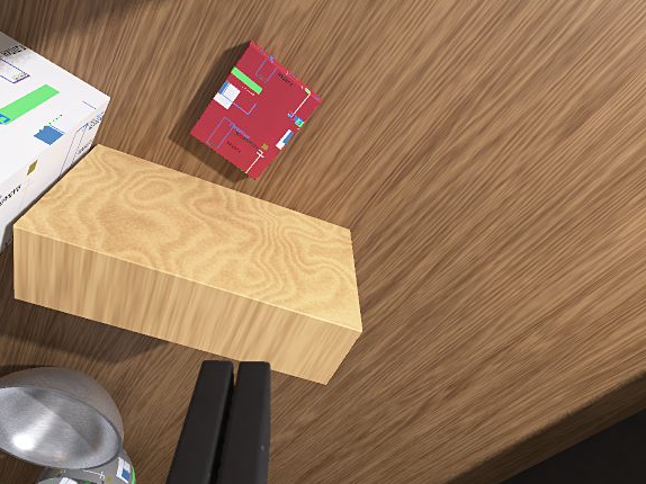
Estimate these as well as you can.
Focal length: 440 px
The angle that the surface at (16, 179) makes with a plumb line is 0°.
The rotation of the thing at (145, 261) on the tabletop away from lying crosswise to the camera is 23°.
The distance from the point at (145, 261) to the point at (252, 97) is 147 millimetres.
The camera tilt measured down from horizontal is 55°.
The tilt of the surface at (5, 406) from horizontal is 52°.
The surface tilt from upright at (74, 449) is 30°.
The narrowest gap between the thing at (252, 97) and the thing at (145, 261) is 22 millimetres.
